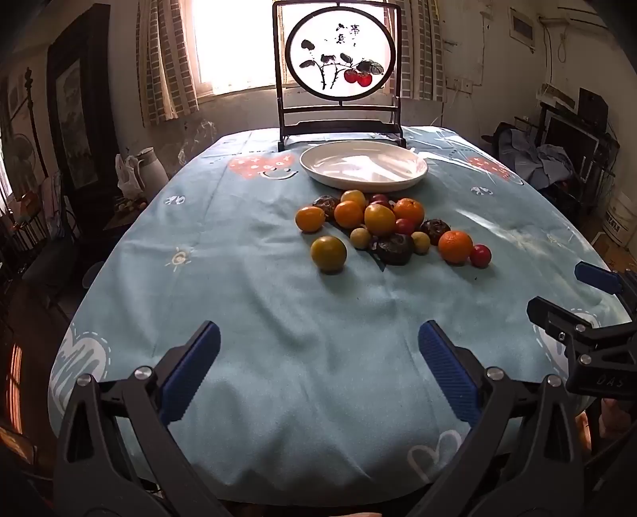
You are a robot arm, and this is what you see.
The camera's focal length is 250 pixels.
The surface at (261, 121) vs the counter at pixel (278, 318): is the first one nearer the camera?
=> No.
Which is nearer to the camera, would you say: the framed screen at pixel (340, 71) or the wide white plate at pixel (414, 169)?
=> wide white plate
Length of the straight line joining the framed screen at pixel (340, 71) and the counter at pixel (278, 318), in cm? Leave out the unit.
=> 65.0
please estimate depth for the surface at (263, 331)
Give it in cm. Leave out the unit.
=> 21.4
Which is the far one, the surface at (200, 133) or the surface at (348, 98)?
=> surface at (200, 133)
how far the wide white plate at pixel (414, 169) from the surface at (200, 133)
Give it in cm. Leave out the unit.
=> 110.3
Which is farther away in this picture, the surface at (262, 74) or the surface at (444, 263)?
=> surface at (262, 74)
